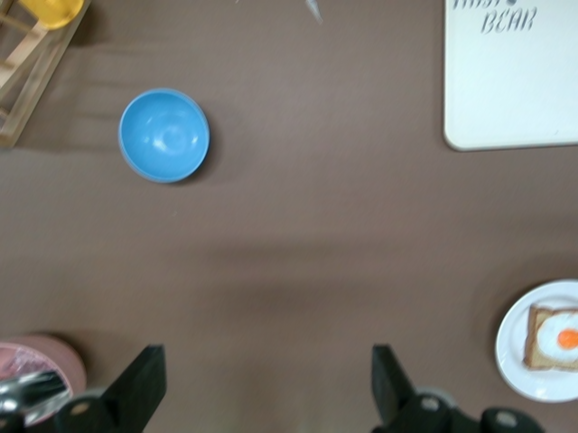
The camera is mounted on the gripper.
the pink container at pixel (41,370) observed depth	59 cm.
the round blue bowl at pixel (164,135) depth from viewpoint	56 cm.
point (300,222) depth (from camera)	59 cm.
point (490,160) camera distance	57 cm.
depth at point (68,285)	61 cm.
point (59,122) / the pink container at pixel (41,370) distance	42 cm.
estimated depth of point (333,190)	58 cm.
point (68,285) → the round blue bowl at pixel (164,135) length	32 cm.
